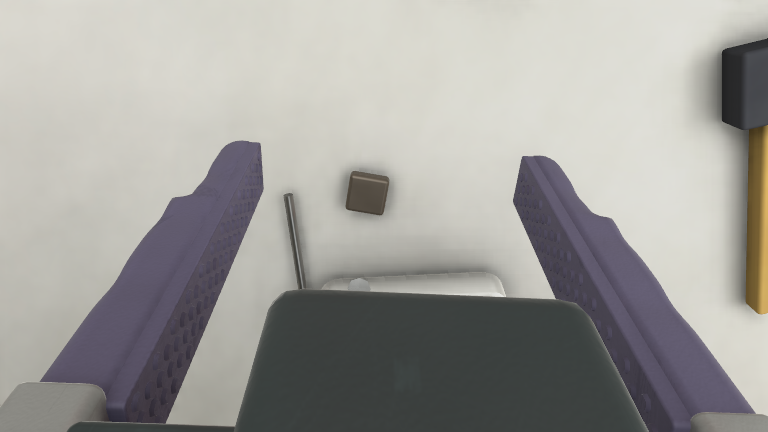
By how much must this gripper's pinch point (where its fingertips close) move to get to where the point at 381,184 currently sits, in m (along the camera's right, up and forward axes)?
(-0.003, 0.002, 0.093)

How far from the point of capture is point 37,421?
7.0cm

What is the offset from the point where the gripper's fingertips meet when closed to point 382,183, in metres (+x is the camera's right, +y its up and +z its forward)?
(-0.003, 0.002, 0.093)

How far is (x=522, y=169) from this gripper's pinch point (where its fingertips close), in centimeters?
4.1

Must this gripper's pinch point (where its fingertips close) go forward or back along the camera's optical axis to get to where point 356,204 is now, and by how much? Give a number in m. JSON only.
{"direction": "forward", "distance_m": 0.098}

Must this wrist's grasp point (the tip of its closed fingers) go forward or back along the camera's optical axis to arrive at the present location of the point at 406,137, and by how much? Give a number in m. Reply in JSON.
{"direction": "forward", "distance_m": 0.092}

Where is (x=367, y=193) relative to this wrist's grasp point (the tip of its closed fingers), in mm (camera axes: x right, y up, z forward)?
(-10, -3, 96)

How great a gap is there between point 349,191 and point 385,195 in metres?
0.018

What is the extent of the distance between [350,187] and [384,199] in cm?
1.8

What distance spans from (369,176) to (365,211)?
1.8 cm

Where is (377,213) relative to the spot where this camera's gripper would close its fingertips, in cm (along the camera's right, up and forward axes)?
(-0.5, -1.3, 10.0)

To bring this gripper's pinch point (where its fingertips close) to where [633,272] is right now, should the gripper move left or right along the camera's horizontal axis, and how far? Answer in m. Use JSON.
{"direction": "right", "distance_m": 0.051}

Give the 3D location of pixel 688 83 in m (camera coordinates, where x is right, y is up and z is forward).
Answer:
(0.142, 0.062, 0.246)

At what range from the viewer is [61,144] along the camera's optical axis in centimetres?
26.6

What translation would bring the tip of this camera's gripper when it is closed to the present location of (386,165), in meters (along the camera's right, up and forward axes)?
(-0.001, 0.012, 0.098)

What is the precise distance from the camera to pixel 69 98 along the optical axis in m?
0.257

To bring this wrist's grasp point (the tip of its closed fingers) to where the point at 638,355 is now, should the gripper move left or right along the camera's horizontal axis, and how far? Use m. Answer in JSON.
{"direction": "right", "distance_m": 0.042}

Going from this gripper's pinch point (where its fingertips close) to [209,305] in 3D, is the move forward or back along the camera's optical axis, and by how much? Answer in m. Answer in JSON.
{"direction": "back", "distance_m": 0.054}

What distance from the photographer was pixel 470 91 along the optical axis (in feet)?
0.820

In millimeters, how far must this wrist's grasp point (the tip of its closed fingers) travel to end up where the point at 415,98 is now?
95
